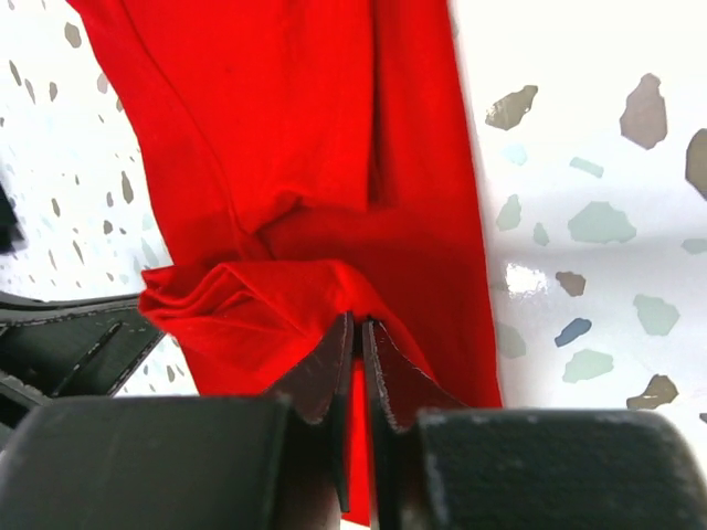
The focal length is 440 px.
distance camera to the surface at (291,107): 0.191 m.
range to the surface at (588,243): 0.149 m.
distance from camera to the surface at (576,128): 0.139 m.
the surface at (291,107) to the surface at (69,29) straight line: 0.206 m.
